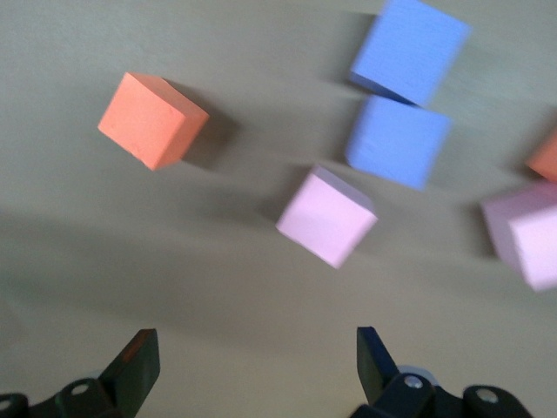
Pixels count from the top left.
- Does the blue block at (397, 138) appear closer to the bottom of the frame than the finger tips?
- No.
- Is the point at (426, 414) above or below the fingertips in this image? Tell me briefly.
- In the image, the point at (426, 414) is below the fingertips.
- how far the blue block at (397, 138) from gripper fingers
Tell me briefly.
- About 0.181 m.
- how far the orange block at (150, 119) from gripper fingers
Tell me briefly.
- About 0.213 m.
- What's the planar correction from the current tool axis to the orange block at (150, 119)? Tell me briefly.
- Move the gripper 0.101 m left and 0.123 m up.
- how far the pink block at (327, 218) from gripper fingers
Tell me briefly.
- About 0.146 m.
